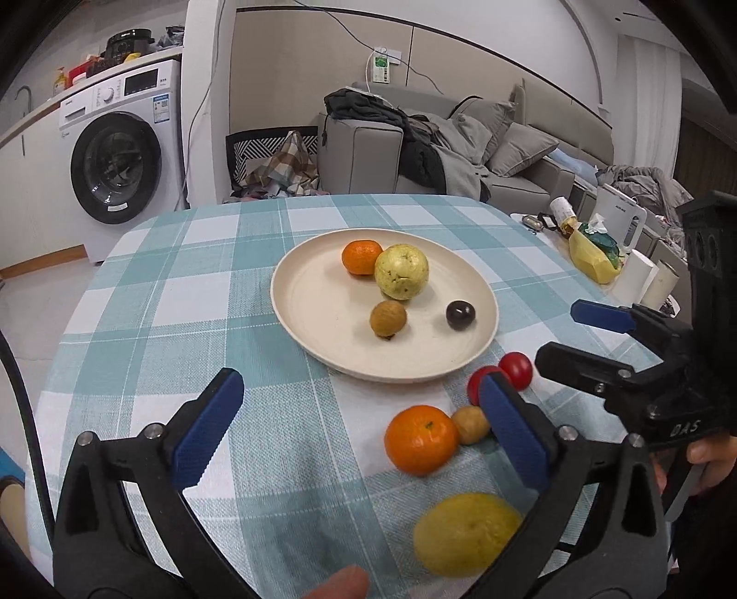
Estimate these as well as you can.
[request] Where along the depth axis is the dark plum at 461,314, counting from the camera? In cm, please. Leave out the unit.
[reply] 22.0
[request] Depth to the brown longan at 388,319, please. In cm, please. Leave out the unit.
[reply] 20.7
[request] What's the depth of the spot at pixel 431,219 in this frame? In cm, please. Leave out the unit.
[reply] 43.1
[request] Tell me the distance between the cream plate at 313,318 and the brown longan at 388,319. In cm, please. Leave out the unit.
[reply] 6.3
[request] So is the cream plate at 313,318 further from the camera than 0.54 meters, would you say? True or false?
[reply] false
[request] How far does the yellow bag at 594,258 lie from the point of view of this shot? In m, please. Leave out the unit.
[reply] 0.500
